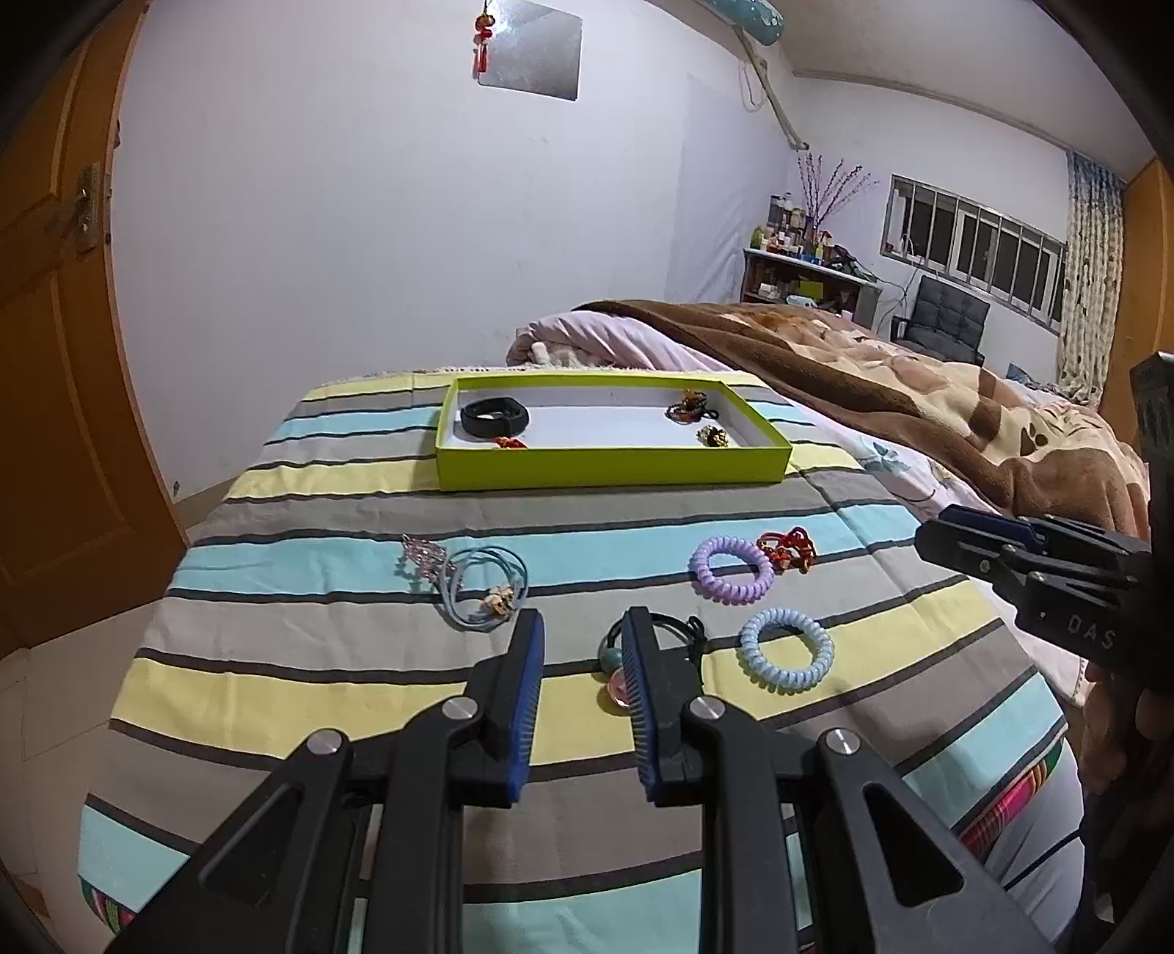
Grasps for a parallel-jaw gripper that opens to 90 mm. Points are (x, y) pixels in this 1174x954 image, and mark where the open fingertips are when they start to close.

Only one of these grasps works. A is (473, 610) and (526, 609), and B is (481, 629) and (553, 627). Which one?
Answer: A

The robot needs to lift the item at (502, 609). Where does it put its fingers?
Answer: [[466, 607], [533, 602]]

